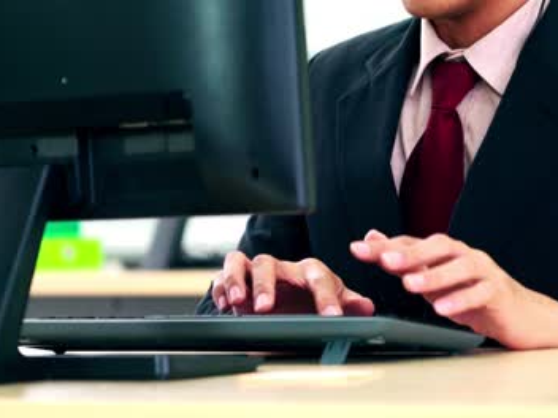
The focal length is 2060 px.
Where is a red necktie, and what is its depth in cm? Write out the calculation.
Pixel: (438, 155)
Edges: (420, 236), (457, 62)
Size in the image = √((457 - 420)² + (236 - 62)²) = 178 px
True size ≈ 15.3 cm
Distance = focal length · true size / size in the image = 2060 · 15.3 / 178 = 177.1 cm
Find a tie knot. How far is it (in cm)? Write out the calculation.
Pixel: (450, 84)
Edges: (436, 108), (465, 62)
Size in the image = √((465 - 436)² + (108 - 62)²) = 54 px
True size ≈ 4.7 cm
Distance = focal length · true size / size in the image = 2060 · 4.7 / 54 = 179.3 cm
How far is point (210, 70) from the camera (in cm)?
131.4
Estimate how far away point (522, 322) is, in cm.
147.0
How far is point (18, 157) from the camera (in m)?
1.366
